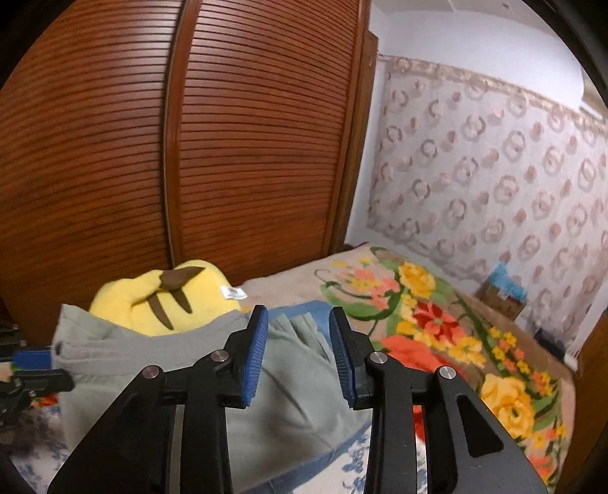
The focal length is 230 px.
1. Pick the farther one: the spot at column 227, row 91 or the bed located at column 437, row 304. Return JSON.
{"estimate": "bed located at column 437, row 304"}
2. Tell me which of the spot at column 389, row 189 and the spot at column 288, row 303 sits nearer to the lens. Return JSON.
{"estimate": "spot at column 288, row 303"}
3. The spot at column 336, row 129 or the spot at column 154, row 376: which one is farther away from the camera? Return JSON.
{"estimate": "spot at column 336, row 129"}
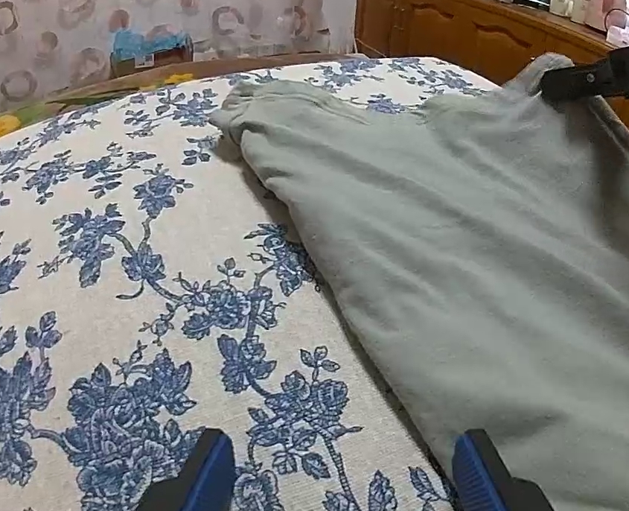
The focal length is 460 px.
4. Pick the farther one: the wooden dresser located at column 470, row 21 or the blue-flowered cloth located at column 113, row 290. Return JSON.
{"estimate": "wooden dresser"}
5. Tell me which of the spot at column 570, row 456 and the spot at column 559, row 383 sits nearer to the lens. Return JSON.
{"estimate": "spot at column 570, row 456"}
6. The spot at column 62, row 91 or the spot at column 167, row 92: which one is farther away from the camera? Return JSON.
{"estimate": "spot at column 62, row 91"}
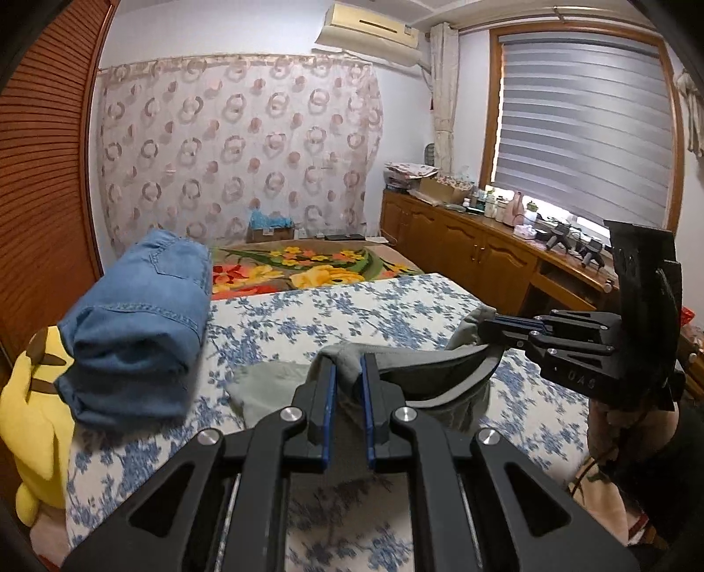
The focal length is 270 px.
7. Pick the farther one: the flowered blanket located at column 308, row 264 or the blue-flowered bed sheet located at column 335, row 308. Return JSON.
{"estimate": "flowered blanket"}
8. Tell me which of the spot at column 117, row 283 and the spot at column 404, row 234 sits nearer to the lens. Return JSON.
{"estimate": "spot at column 117, row 283"}
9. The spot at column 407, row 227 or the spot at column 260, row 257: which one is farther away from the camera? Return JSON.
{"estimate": "spot at column 407, row 227"}
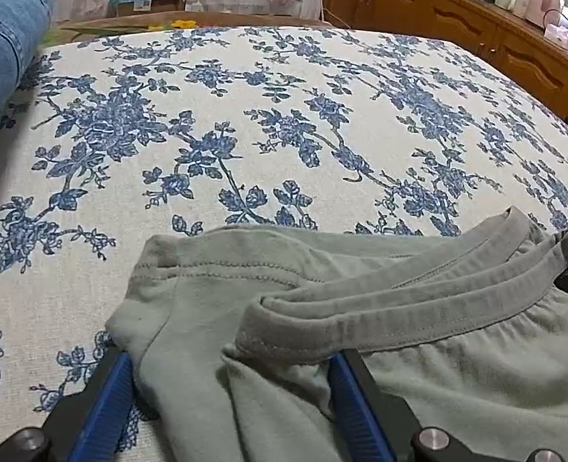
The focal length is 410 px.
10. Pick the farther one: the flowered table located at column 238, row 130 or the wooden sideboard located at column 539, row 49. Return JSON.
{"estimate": "wooden sideboard"}
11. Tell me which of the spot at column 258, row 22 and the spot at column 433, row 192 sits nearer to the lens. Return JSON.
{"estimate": "spot at column 433, row 192"}
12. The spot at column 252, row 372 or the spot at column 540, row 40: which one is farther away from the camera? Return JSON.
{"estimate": "spot at column 540, row 40"}
